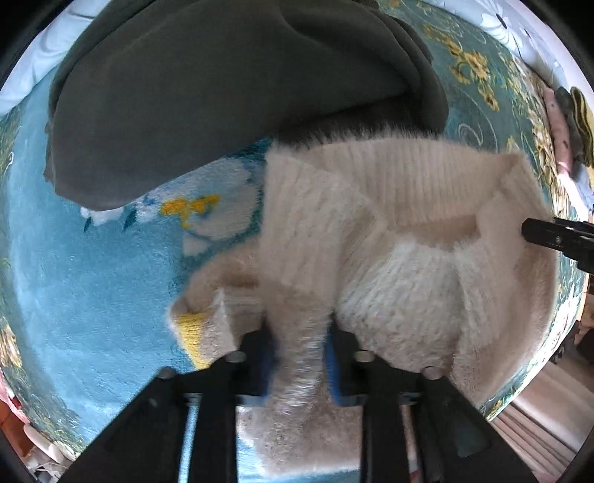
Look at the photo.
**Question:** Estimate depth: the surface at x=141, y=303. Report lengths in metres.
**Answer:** 0.144

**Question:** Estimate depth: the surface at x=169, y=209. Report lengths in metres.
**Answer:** 0.144

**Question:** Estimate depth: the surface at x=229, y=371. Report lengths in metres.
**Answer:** 0.070

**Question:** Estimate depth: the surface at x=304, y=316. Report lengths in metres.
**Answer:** 0.107

